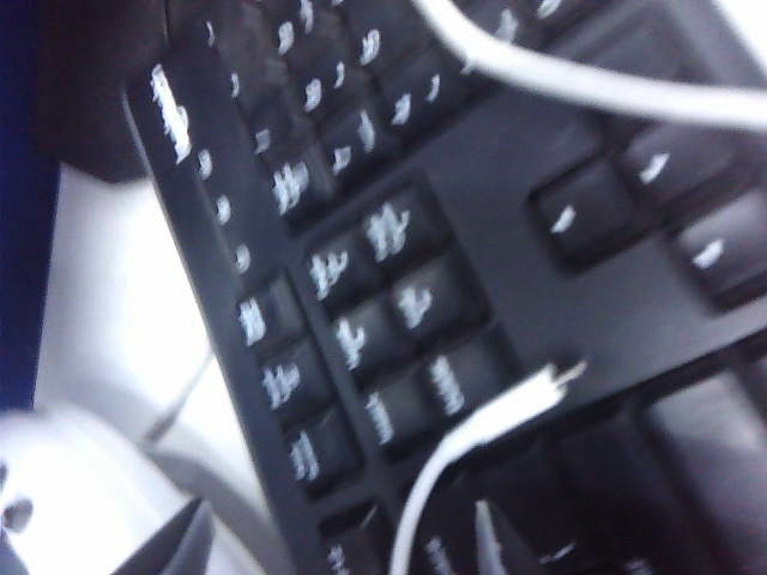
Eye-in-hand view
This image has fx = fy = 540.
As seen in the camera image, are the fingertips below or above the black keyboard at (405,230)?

The fingertips appear below the black keyboard at (405,230) in the camera image.

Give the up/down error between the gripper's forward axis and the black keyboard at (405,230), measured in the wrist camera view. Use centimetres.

2.9 cm up relative to the gripper axis.

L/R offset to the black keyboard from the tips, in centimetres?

My estimate is 1.2 cm right.

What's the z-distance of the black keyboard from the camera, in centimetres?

12.9 cm or so.

